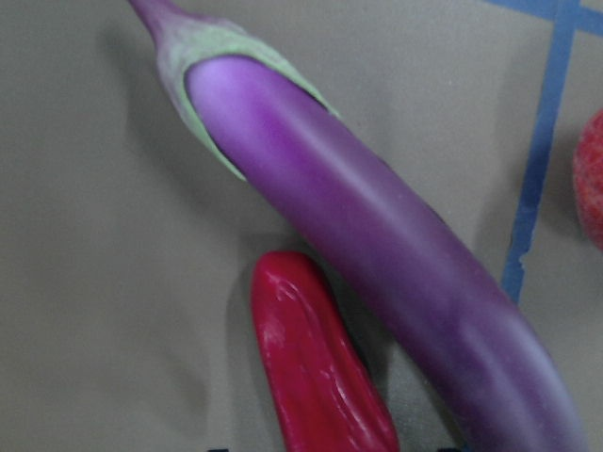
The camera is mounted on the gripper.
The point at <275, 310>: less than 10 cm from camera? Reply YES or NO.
NO.
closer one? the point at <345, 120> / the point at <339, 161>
point at <339, 161>
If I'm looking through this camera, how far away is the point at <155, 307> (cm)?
16.3
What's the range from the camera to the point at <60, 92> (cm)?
15.4
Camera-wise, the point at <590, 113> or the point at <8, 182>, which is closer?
point at <8, 182>
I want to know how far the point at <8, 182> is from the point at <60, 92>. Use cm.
3.6
